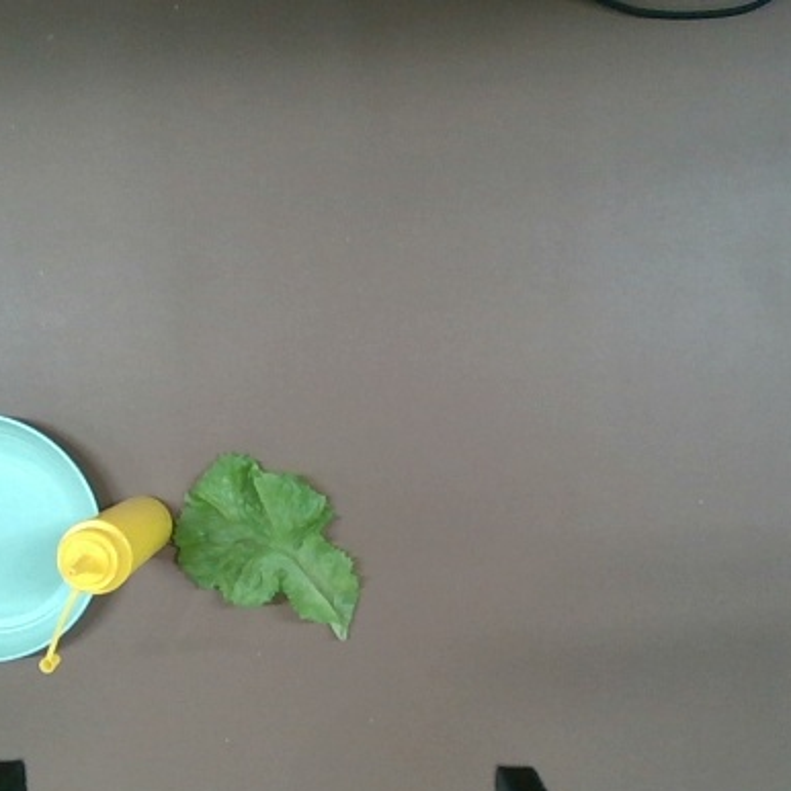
Operator: Turn the picture upside down. Is the yellow squeeze bottle at <103, 548> now to the right or left of the leaf?
Robot: right
Operator: After the wrist spins the camera half a turn around its viewing axis, where would the yellow squeeze bottle at <103, 548> be relative to the leaf: right or left?
Robot: right
